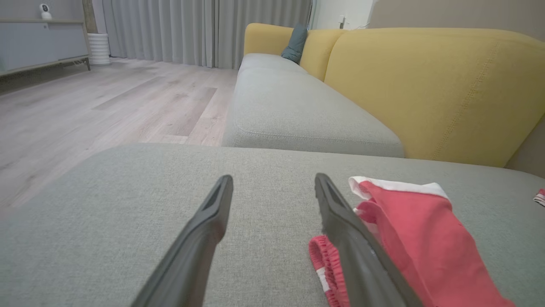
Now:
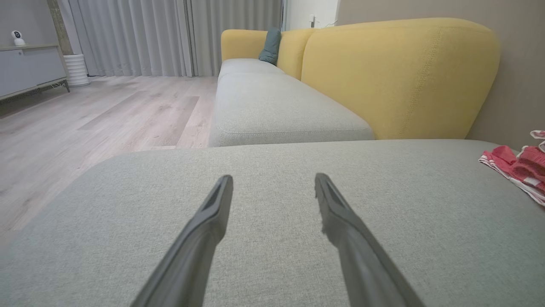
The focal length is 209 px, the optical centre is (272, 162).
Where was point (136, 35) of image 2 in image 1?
[162, 20]
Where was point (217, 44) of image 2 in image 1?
[241, 36]
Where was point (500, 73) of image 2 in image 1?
out of view
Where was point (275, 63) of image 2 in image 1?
[298, 62]
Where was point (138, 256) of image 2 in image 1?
[123, 291]
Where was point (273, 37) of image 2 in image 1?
[299, 35]
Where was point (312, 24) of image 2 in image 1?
[341, 26]
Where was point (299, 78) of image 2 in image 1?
[323, 80]
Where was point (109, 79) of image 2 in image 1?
[130, 62]
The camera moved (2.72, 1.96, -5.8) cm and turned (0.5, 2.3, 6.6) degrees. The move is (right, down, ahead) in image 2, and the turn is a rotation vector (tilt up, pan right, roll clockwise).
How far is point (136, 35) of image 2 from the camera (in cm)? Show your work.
In image 1: (162, 20)
Lens distortion: small
Without the rotation = (162, 20) rotated by (-0.5, -2.3, -6.6) degrees = (136, 34)
Parallax in y = 34 - 35 = -1 px, too small to triangulate
Depth ≈ 298.2 cm
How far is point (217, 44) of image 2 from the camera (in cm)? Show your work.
In image 1: (241, 36)
Lens distortion: small
Without the rotation = (241, 36) rotated by (-0.5, -2.3, -6.6) degrees = (218, 42)
Parallax in y = 42 - 44 = -2 px, too small to triangulate
Depth ≈ 324.4 cm
